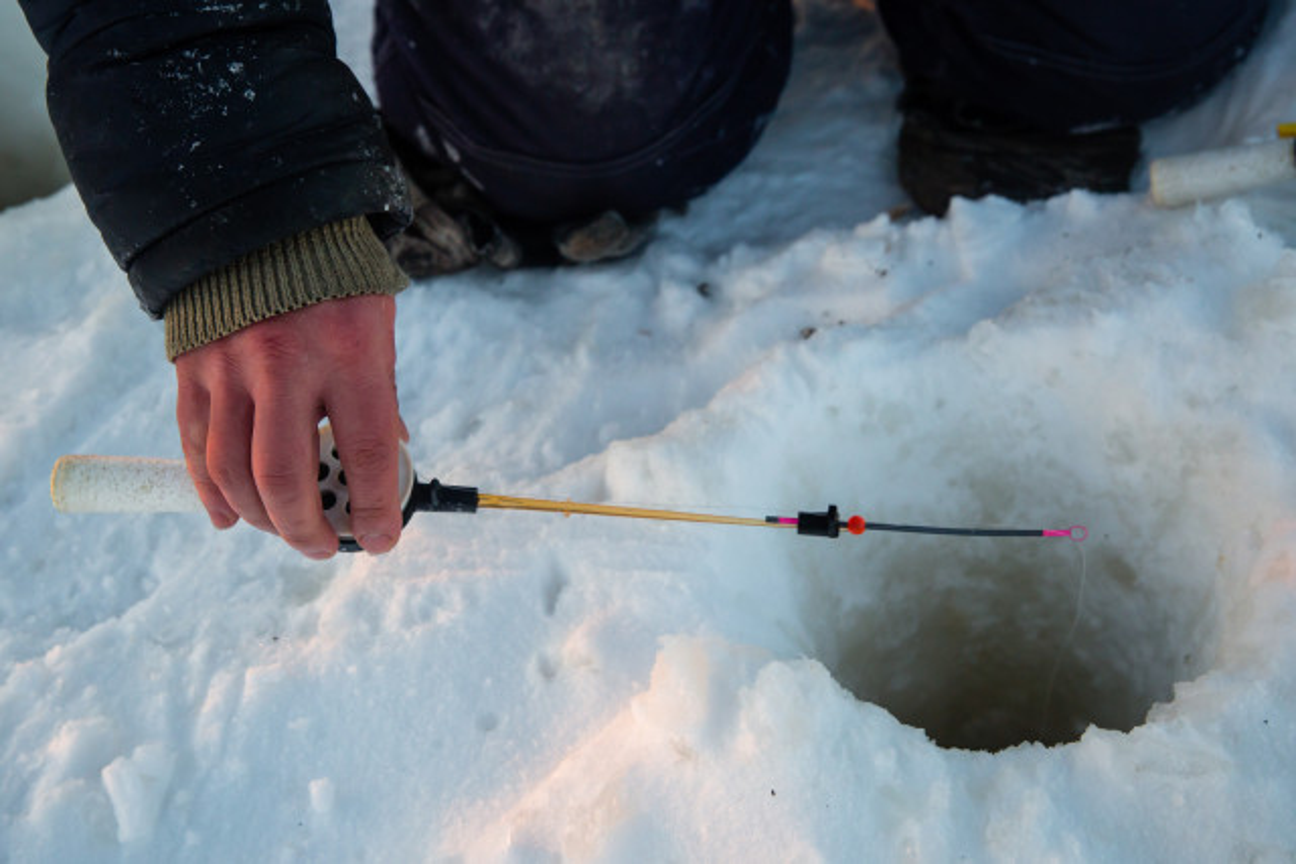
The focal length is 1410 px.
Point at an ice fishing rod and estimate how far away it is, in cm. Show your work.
Position in the image: (424, 498)
Endpoints: (51, 482), (1080, 539)
Span in the image = √((1080 - 51)² + (539 - 482)²) = 1031 px
Physical span ≈ 38.7 cm
Distance = focal length × physical span / span in the image = 1410 × 38.7 / 1031 = 52.9 cm
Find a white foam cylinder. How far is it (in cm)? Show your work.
Position in the image: (122, 486)
Endpoints: (49, 482), (193, 488)
Span in the image = √((193 - 49)² + (488 - 482)²) = 144 px
Physical span ≈ 5.4 cm
Distance = focal length × physical span / span in the image = 1410 × 5.4 / 144 = 52.9 cm
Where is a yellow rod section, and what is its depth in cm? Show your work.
Position in the image: (616, 510)
Endpoints: (478, 498), (794, 527)
Span in the image = √((794 - 478)² + (527 - 498)²) = 317 px
Physical span ≈ 12.8 cm
Distance = focal length × physical span / span in the image = 1410 × 12.8 / 317 = 56.9 cm
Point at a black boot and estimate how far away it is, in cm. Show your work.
Position in the image: (1001, 154)
Endpoints: (900, 146), (1135, 164)
Span in the image = √((1135 - 900)² + (164 - 146)²) = 236 px
Physical span ≈ 12.9 cm
Distance = focal length × physical span / span in the image = 1410 × 12.9 / 236 = 77.1 cm
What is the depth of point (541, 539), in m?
0.606
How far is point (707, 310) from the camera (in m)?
0.747
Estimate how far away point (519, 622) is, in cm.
58.7
